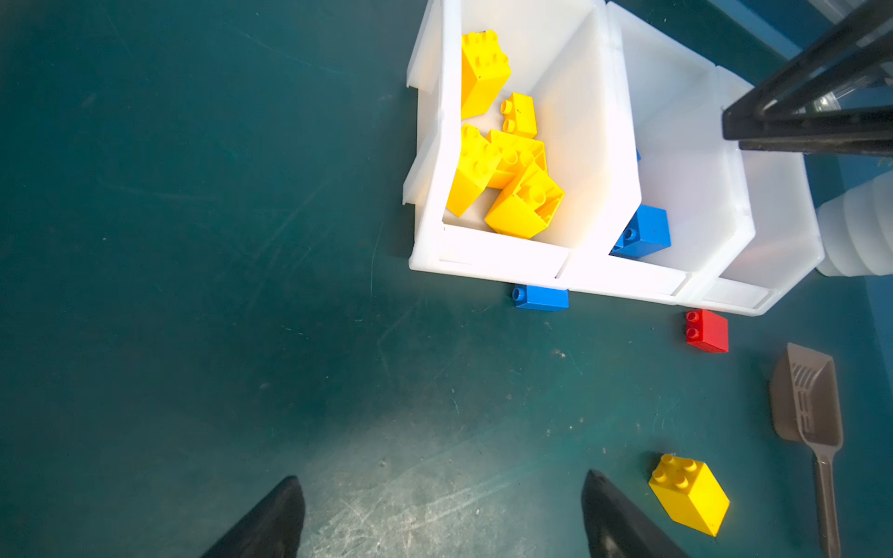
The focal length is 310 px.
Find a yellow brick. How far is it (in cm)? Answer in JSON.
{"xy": [683, 483], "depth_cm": 23.3}
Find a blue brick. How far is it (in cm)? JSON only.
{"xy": [531, 297], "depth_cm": 22.5}
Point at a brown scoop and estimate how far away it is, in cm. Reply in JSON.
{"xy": [804, 378], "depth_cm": 35.7}
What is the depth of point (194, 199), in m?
0.173
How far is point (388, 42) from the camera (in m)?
0.237
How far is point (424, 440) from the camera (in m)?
0.195
